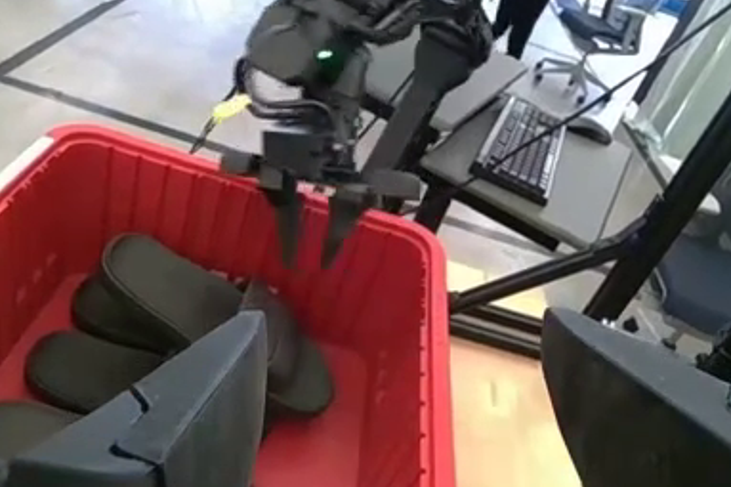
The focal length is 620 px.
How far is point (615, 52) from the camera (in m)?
4.64
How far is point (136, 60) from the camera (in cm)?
327.2
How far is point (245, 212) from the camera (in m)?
0.70
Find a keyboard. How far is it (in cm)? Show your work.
Pixel: (523, 174)
Edges: (489, 133), (556, 162)
Size in the image = sqrt((556 - 489)^2 + (162 - 133)^2) = 73 px
Physical size: about 15.1 cm
Distance = focal length * physical size / size in the image = 620 * 15.1 / 73 = 128.2 cm
